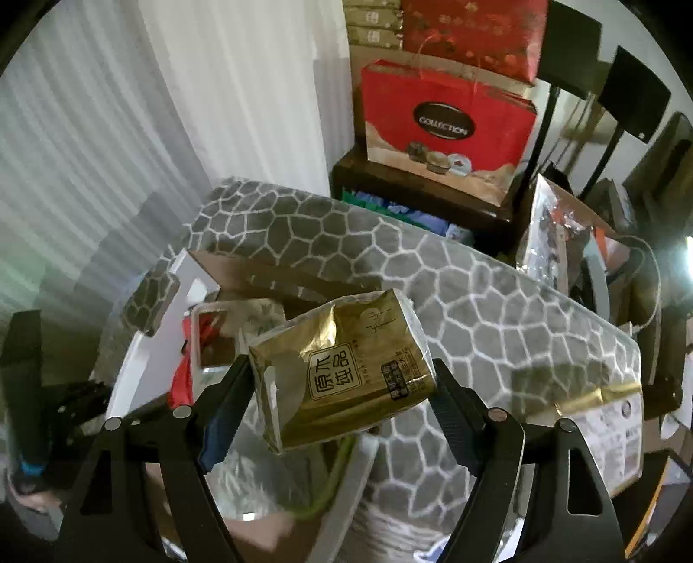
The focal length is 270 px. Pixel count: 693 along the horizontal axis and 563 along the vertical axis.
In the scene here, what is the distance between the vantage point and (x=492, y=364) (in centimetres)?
18.4

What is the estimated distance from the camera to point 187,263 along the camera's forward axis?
0.189 m

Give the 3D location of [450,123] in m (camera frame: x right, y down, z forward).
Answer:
(0.199, -0.298, 0.391)

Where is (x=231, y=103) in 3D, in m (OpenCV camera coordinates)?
(-0.151, -0.253, 0.283)

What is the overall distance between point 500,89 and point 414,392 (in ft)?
1.775

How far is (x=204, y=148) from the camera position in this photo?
0.287 m

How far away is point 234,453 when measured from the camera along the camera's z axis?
13.1 centimetres

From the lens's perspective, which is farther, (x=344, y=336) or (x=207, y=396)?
(x=344, y=336)

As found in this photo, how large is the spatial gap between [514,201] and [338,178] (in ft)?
1.400

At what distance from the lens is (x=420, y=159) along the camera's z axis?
502 millimetres

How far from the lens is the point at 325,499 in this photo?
0.120 meters

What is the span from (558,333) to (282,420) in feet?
0.800

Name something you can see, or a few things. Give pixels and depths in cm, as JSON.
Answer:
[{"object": "patterned blanket", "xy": [477, 303], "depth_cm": 20.8}, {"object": "gold tissue pack", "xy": [342, 368], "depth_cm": 9.7}]

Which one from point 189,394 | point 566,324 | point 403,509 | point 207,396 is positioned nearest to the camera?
point 207,396

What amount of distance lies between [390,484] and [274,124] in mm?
484

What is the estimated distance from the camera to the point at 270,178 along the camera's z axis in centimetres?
44.3

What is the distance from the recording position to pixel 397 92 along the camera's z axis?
38.2cm

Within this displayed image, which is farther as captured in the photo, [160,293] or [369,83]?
[369,83]
